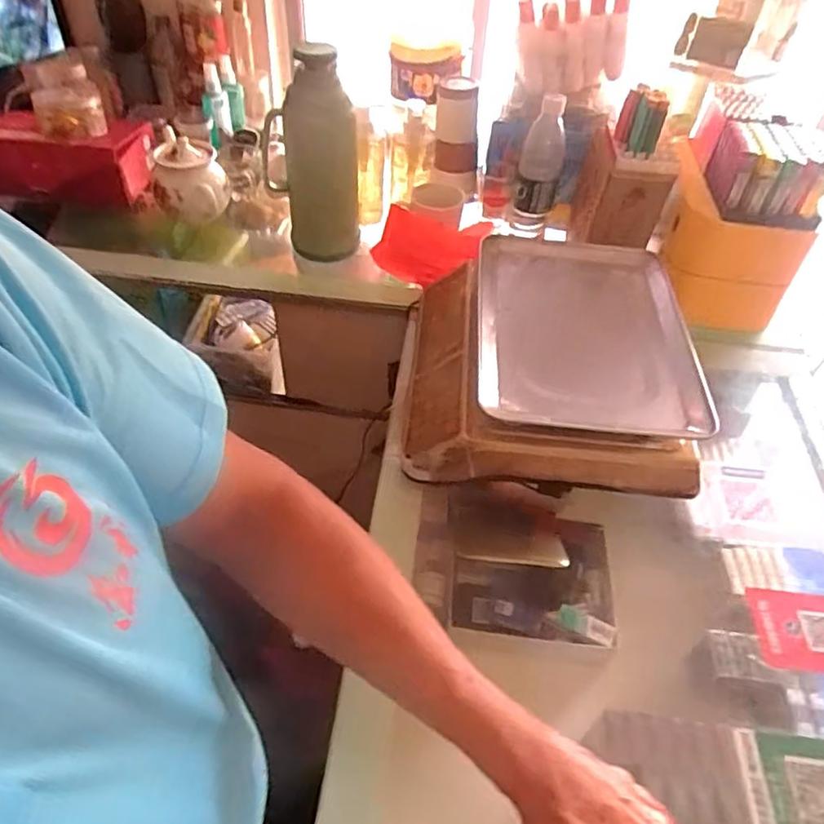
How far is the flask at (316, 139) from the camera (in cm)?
89.2
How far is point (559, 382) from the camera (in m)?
0.67
